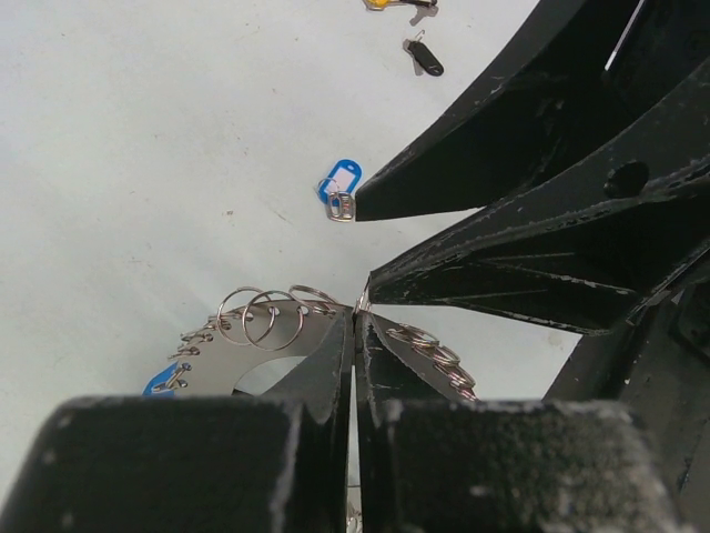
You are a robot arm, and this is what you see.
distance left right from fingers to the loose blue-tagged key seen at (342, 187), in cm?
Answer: 1.1 centimeters to the left
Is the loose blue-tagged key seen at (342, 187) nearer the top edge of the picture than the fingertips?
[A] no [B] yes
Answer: B
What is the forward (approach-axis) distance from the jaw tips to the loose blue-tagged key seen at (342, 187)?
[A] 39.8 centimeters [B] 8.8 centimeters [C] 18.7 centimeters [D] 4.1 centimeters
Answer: C
